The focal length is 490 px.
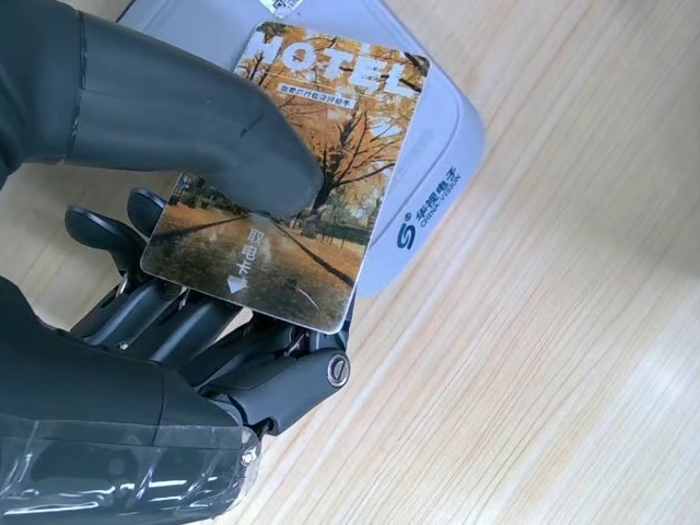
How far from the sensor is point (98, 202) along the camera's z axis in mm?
200

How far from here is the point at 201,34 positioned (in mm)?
187

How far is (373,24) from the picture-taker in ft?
0.67

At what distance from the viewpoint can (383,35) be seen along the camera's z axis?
0.20 metres
